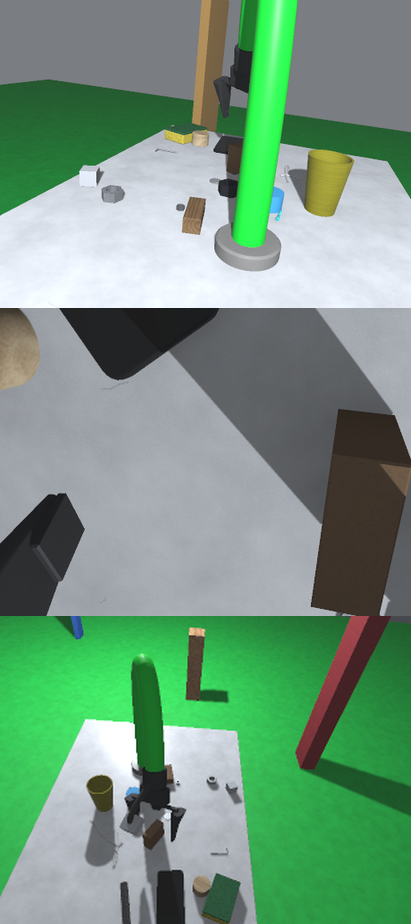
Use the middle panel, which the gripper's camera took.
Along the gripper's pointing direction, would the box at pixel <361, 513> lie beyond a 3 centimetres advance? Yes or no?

no

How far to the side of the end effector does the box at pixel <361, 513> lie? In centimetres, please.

2.9 centimetres right

